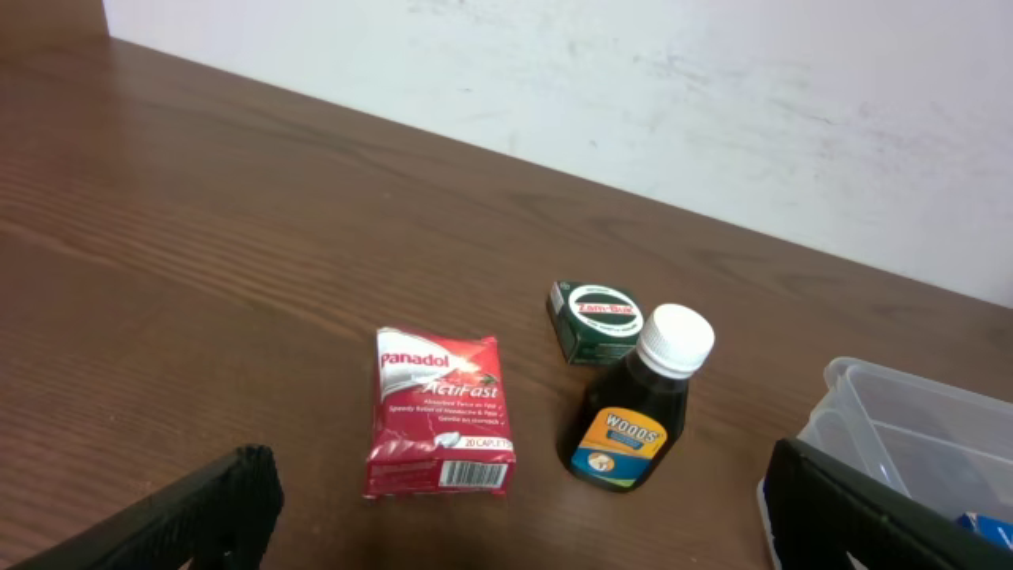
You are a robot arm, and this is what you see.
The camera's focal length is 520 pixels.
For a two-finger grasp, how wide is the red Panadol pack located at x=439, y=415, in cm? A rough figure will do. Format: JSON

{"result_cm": 7}

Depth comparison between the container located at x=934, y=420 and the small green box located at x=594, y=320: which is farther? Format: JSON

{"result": "small green box"}

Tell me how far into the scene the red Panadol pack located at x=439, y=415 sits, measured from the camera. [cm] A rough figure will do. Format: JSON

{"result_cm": 25}

